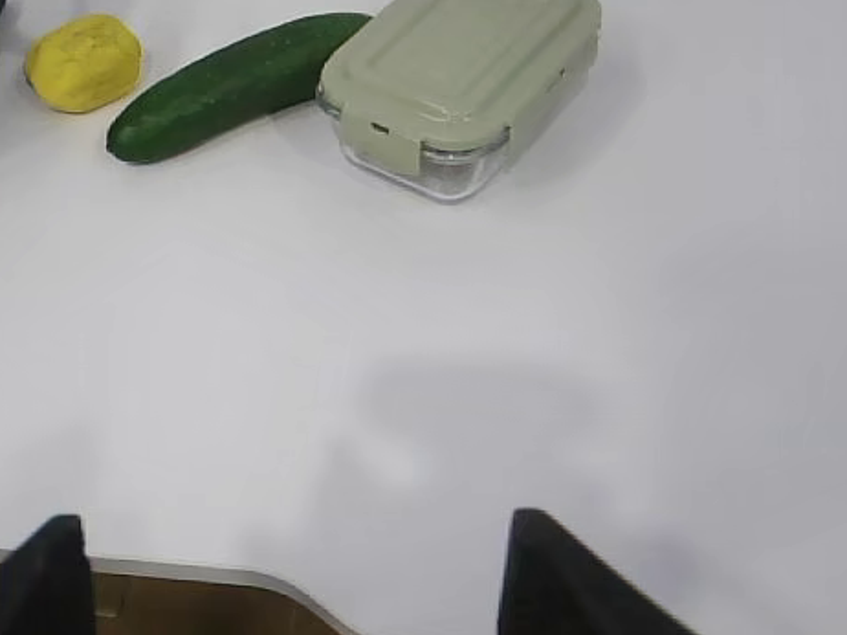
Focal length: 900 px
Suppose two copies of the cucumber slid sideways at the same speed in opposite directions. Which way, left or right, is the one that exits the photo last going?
Right
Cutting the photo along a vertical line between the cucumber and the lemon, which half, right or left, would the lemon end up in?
Left
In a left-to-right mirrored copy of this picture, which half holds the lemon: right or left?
Right
